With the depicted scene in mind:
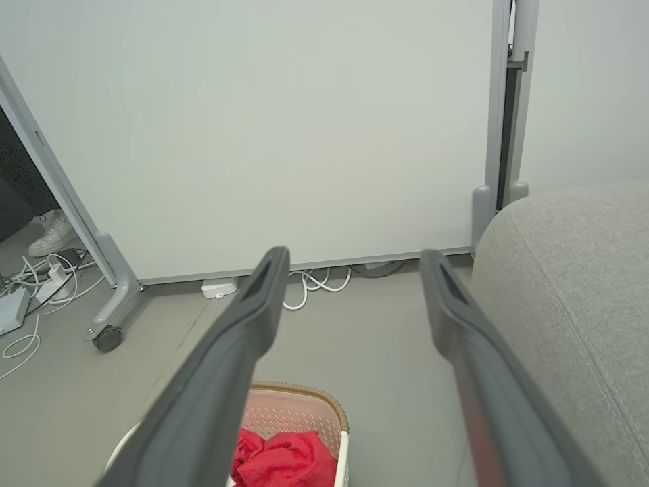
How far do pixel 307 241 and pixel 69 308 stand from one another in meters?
0.810

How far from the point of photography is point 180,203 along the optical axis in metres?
0.825

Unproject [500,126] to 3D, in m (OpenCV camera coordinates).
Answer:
(0.356, -0.239, 0.632)

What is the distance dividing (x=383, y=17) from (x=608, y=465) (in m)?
0.663

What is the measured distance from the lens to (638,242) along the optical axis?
11.28 inches

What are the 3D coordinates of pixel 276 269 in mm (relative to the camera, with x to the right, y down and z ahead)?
(-14, 7, 95)

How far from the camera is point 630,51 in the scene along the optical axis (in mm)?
515

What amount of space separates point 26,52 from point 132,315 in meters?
0.659

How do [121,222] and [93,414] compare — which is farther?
[121,222]

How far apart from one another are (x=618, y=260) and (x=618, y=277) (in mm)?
24

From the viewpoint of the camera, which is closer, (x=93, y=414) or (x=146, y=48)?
(x=146, y=48)

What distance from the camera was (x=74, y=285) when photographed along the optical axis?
1.184m

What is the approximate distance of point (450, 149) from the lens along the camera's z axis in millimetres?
671

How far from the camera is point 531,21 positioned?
0.525 m

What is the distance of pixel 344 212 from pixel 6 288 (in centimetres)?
128.5

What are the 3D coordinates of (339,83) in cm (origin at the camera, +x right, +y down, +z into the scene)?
(2.9, -30.8, 63.1)

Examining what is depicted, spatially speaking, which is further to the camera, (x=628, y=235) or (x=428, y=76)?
(x=428, y=76)

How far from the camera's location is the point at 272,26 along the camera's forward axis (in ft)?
1.948

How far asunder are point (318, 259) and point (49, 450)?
66.7cm

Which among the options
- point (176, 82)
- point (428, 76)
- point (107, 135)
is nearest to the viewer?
point (428, 76)

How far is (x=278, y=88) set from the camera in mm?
652

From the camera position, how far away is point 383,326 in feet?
2.451

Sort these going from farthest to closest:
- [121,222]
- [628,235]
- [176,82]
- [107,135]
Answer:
1. [121,222]
2. [107,135]
3. [176,82]
4. [628,235]
